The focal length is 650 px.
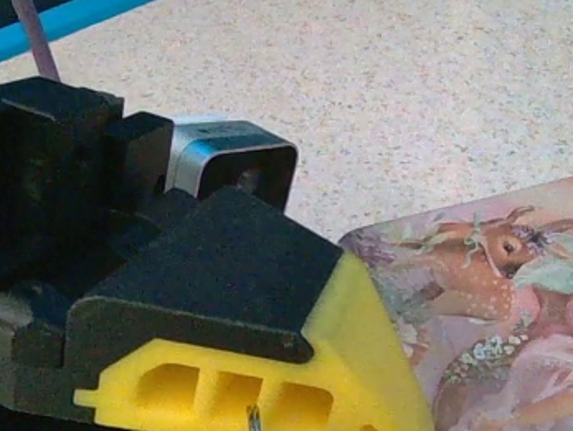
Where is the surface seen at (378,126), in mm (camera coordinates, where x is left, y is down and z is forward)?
(-62, -60, 444)

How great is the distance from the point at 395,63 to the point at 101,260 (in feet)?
1.314

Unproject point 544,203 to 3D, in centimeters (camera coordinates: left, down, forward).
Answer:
(-10.6, -0.5, 27.2)

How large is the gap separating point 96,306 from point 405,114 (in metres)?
0.376

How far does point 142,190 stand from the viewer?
14.6 cm

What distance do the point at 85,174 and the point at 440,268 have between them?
16.8cm

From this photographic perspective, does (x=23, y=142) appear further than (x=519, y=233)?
No

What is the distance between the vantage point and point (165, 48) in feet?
1.774

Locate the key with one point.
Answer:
[255, 423]

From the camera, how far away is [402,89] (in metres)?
0.467

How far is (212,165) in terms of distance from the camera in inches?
7.14

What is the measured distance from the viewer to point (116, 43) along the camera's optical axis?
0.557 metres

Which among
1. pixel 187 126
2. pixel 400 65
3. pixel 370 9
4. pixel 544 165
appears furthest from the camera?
pixel 370 9

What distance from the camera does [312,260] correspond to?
4.98 inches

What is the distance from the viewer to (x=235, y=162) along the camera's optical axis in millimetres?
188

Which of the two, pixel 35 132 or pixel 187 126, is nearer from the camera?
pixel 35 132

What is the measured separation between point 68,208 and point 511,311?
6.95 inches

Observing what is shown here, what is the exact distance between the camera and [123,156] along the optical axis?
0.133 m
